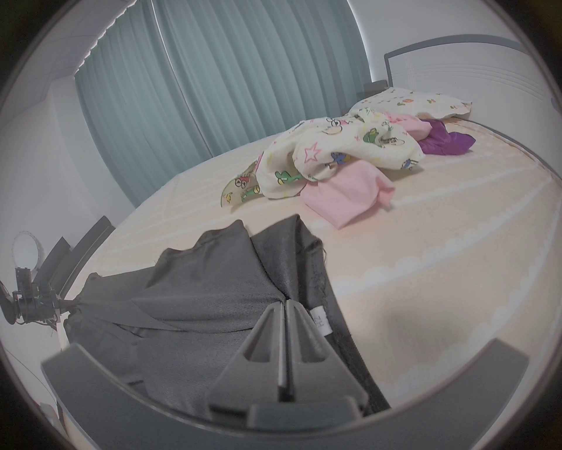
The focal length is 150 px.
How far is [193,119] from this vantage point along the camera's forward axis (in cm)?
117.5

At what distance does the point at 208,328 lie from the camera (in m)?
0.102

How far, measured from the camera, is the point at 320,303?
0.097 meters

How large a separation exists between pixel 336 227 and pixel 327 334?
104 millimetres

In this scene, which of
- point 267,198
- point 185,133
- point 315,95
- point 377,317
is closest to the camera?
point 377,317

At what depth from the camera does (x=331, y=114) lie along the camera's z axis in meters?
1.196

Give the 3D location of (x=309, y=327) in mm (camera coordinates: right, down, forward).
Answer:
(13, 48, 63)

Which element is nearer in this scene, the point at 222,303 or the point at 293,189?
the point at 222,303

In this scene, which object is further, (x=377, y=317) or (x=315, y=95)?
(x=315, y=95)

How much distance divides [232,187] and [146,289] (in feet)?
0.628

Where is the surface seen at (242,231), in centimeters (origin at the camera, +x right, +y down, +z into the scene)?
(-4.4, 0.7, 17.3)

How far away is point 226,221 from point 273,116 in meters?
1.377

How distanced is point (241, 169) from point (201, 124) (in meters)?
1.282

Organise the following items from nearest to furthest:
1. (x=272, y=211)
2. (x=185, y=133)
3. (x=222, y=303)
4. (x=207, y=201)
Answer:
(x=222, y=303), (x=272, y=211), (x=207, y=201), (x=185, y=133)

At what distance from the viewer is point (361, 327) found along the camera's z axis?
0.267ft

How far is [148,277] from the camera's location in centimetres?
15.2

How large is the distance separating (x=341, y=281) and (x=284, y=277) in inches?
1.80

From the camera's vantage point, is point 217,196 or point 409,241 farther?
point 217,196

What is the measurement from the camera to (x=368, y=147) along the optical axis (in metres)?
0.151

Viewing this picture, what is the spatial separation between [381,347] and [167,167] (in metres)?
2.140

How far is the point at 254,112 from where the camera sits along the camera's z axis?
1.169 m

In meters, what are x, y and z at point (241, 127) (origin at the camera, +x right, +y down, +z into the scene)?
(-0.368, -0.916, 1.257)

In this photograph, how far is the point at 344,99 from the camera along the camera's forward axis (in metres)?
1.104
